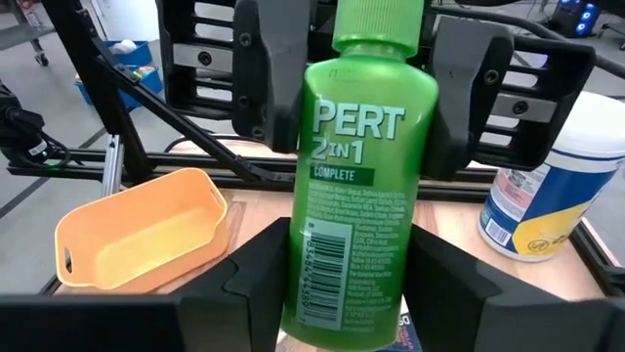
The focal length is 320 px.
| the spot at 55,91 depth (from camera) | 302.2 centimetres |
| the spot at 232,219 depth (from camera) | 52.4 centimetres |
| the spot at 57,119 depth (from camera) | 258.2 centimetres |
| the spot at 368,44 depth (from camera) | 8.2 centimetres |
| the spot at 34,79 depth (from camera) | 324.5 centimetres |
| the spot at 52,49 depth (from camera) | 348.8 centimetres |
